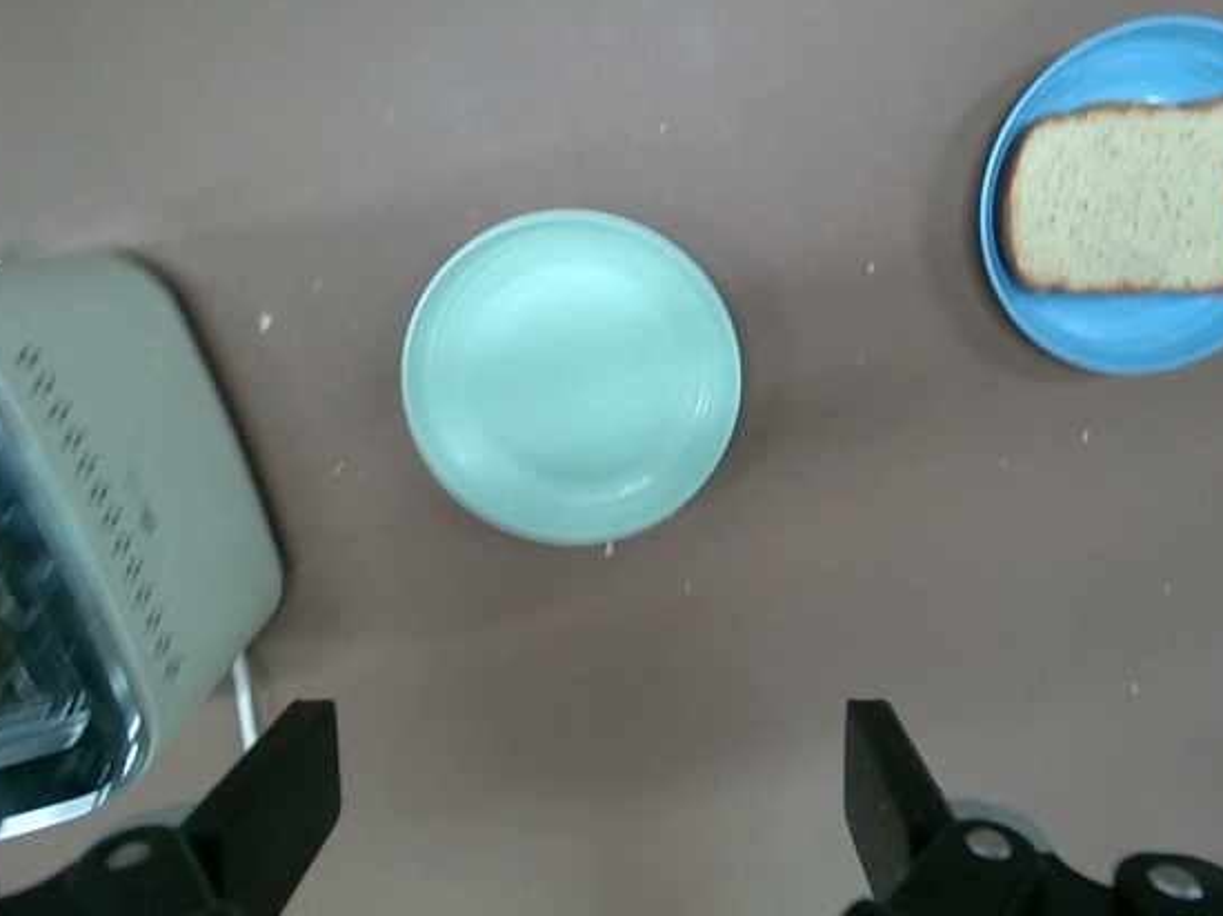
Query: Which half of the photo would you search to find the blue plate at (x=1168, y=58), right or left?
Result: Right
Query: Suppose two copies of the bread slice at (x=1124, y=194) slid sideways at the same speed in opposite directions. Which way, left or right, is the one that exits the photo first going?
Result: Right
